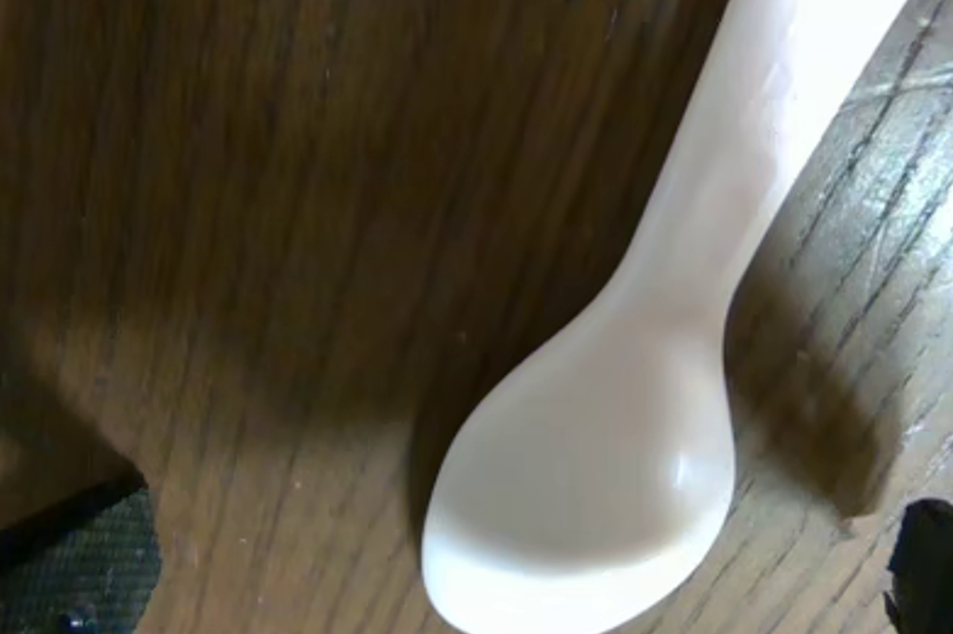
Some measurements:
How far are the fingers' ends from the white spoon? [millimetres] Leave out the unit. Answer: 15
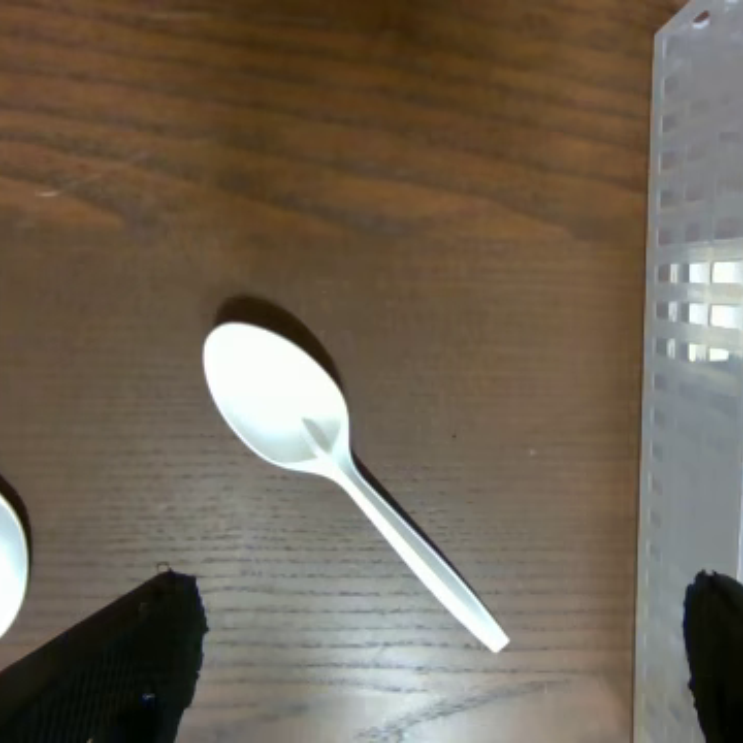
How far are the fingers' ends from the spoon at (277, 395)? [millimetres] Leave out the unit. Answer: 155
